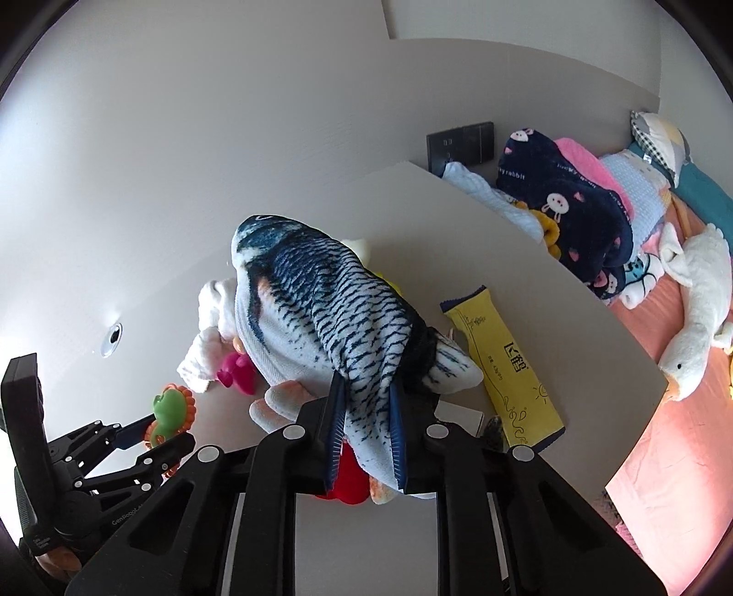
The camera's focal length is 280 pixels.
Question: What is the distance between the plush fish at pixel (316, 317) and the yellow snack wrapper at pixel (504, 362), measured point to point, in centimeters? Return JSON.
Answer: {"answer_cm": 15.4}

Question: Distance of the plush fish at pixel (316, 317) from the lens, in centimeters? Return JSON.
Answer: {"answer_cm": 12.3}

Question: Looking at this photo, what's the depth of the spot at pixel (193, 394), in centimeters? Return JSON.
Answer: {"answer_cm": 24.5}

Question: Quick one: depth of the spot at pixel (531, 209), in centimeters? Return JSON.
Answer: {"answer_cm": 41.3}

Question: i need the depth for the yellow snack wrapper at pixel (504, 362)
Use centimeters. Return JSON.
Answer: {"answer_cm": 19.7}

